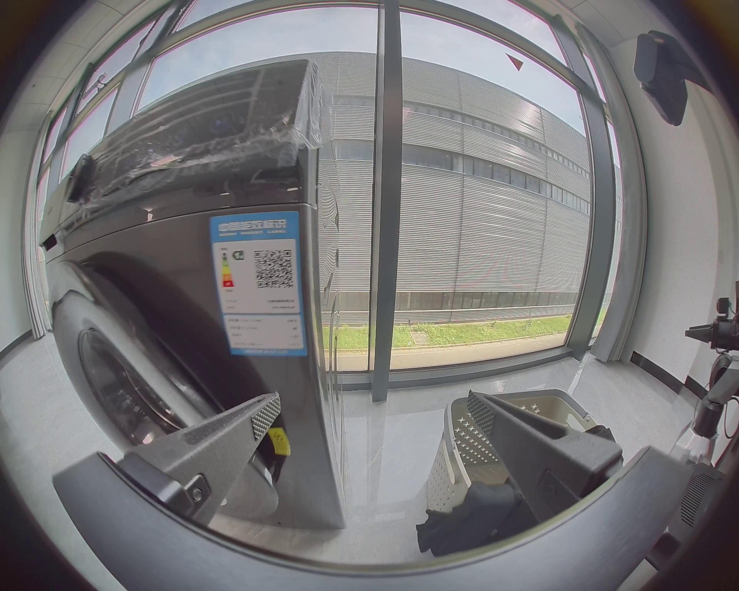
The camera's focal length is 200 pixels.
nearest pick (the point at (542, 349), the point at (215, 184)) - the point at (215, 184)
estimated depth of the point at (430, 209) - 30 in
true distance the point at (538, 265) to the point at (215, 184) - 52 in
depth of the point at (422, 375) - 37 in
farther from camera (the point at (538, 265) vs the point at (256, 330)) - the point at (538, 265)
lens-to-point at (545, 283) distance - 37 in
